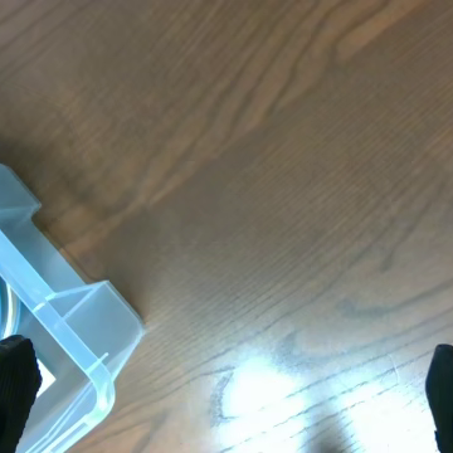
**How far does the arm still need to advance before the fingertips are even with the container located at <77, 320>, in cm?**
18.3 cm.

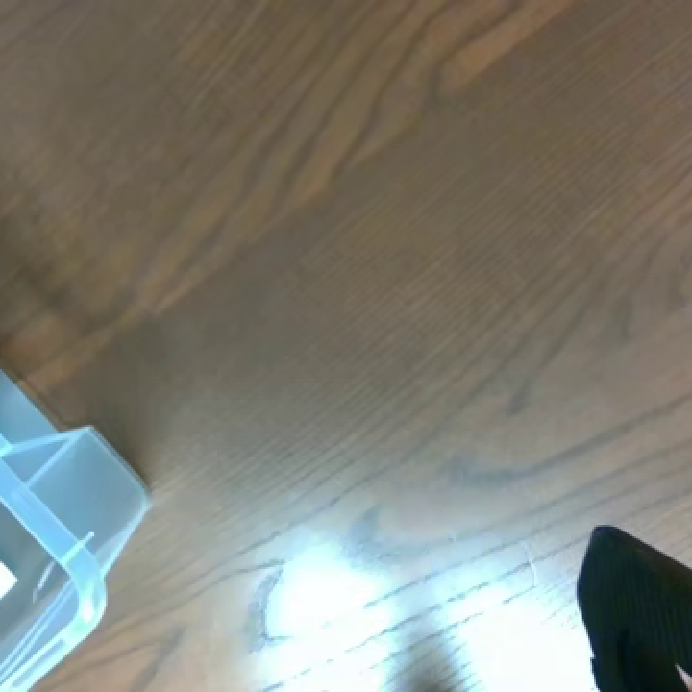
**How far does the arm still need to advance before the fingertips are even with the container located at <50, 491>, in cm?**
18.7 cm.

